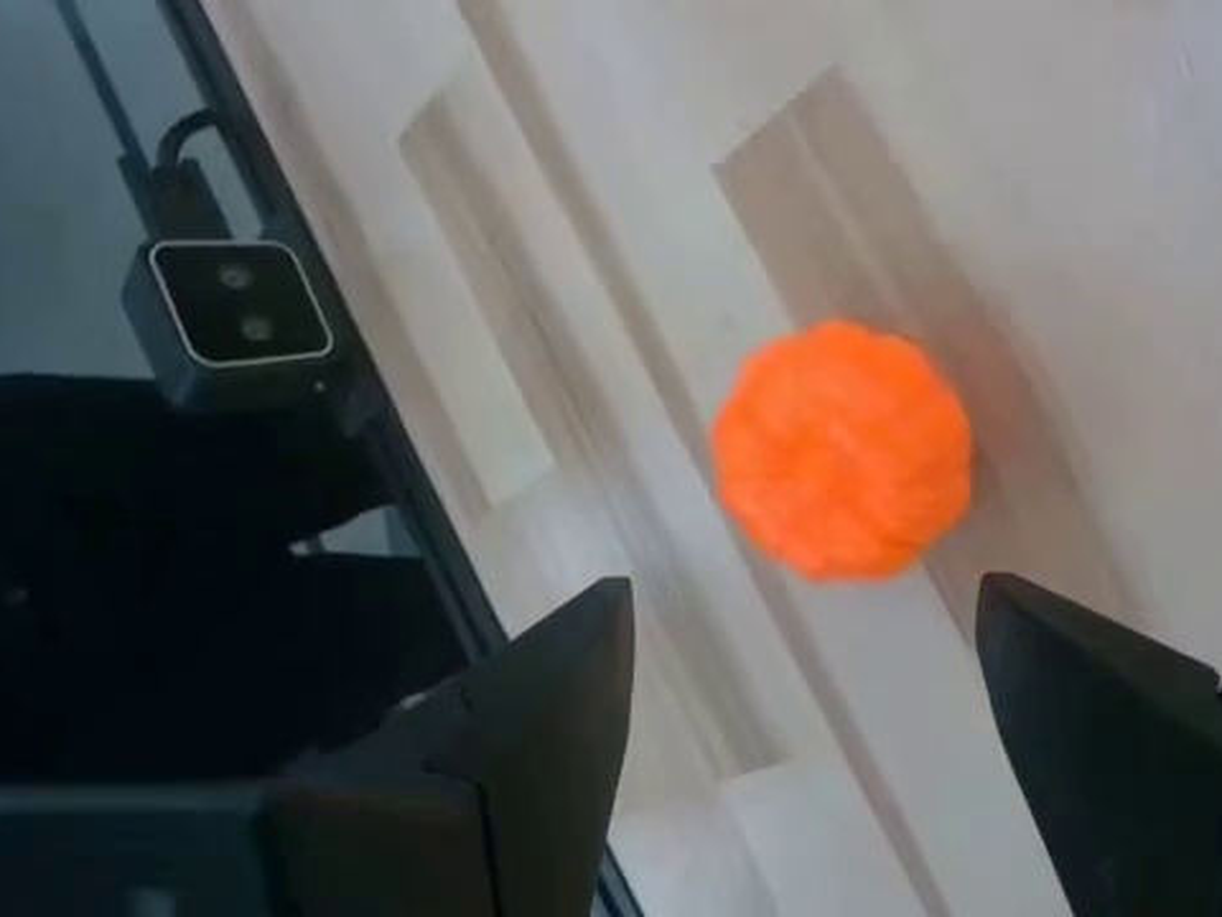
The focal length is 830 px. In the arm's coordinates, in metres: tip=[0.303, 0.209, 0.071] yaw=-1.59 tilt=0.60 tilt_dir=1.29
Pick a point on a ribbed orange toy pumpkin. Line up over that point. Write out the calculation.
Ribbed orange toy pumpkin: at (841, 424)
Spot straight below the gripper: (945, 515)
Gap right in the image ≈ -0.018 m
Gap up in the image ≈ 0.017 m
Image right, in the arm's axes = (cos(yaw), sin(yaw)) = (cos(-1.59), sin(-1.59)) = (-0.019, -1.000)
Image up, in the arm's axes = (-sin(yaw), cos(yaw)) = (1.000, -0.019)
Move = gap right × image right + gap up × image up = -0.018 × (-0.019, -1.000) + 0.017 × (1.000, -0.019) = (0.017, 0.018) m
Goal = tip + move = (0.303, 0.209) + (0.017, 0.018) = (0.320, 0.227) m
Distance to move = √(0.017² + 0.018²) = 0.025 m
Lined up before the move (within 0.02 m)? 0.025 ≥ 0.02, so no
